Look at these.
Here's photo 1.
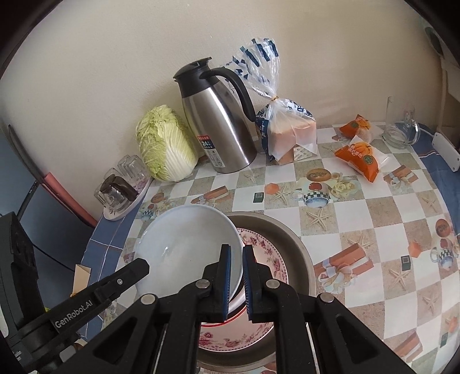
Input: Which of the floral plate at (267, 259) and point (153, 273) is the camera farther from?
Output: Looking at the floral plate at (267, 259) and point (153, 273), the one further back is the floral plate at (267, 259).
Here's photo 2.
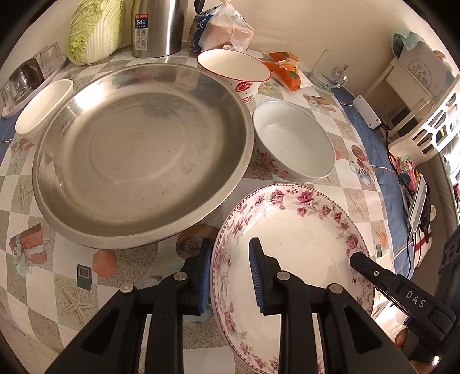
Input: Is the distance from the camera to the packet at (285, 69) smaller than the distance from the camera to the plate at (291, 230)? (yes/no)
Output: no
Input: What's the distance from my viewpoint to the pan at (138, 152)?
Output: The pan at (138, 152) lies at roughly 15.5cm from the camera.
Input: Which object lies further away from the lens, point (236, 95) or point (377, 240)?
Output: Out of point (236, 95) and point (377, 240), the one further from the camera is point (377, 240).
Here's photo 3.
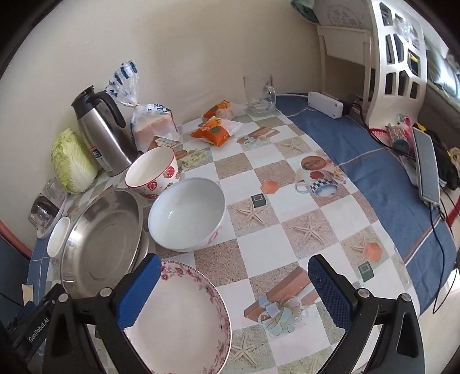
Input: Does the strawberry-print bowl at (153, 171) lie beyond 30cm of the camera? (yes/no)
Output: yes
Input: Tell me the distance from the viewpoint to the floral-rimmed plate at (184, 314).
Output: Looking through the camera, the floral-rimmed plate at (184, 314) is about 18.6cm away.
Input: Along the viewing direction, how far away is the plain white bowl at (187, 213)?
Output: The camera is separated from the plain white bowl at (187, 213) by 26.7cm.
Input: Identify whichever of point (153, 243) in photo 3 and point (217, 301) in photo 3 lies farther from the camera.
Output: Of point (153, 243) in photo 3 and point (217, 301) in photo 3, the one farther from the camera is point (153, 243) in photo 3.
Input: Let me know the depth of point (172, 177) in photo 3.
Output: Point (172, 177) in photo 3 sits 30.3cm from the camera.
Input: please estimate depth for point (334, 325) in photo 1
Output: Point (334, 325) in photo 1 appears at a camera distance of 4.7cm.
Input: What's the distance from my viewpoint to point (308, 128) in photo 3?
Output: Judging by eye, point (308, 128) in photo 3 is 37.0cm from the camera.
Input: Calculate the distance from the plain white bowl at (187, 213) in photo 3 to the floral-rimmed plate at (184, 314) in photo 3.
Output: Measured in 3D, the distance from the plain white bowl at (187, 213) in photo 3 to the floral-rimmed plate at (184, 314) in photo 3 is 14.9cm.
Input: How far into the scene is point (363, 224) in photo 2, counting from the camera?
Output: The z-distance from the camera to point (363, 224) in photo 2 is 23.2cm.
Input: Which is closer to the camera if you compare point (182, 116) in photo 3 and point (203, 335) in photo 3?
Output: In the comparison between point (182, 116) in photo 3 and point (203, 335) in photo 3, the closer to the camera is point (203, 335) in photo 3.
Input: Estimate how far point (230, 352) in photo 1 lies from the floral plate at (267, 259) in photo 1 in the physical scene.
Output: Measured point to point, the floral plate at (267, 259) in photo 1 and point (230, 352) in photo 1 are 13.6cm apart.
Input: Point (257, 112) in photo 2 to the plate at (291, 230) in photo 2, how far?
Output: Going straight from point (257, 112) in photo 2 to the plate at (291, 230) in photo 2 covers 13.2cm.
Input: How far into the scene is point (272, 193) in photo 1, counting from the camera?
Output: The distance between the lens and point (272, 193) in photo 1 is 34.4cm.
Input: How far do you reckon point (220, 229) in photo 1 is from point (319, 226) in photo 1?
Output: The distance of point (220, 229) in photo 1 from point (319, 226) in photo 1 is about 18.8cm.
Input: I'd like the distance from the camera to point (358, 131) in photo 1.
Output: From where the picture was taken, point (358, 131) in photo 1 is about 31.7cm away.
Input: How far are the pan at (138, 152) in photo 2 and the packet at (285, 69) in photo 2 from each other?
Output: The distance from the pan at (138, 152) in photo 2 to the packet at (285, 69) in photo 2 is 33.7cm.
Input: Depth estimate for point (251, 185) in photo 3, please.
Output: The camera sees point (251, 185) in photo 3 at a depth of 29.9cm.
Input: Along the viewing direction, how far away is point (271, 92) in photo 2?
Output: The distance between the camera and point (271, 92) in photo 2 comes out to 29.6cm.
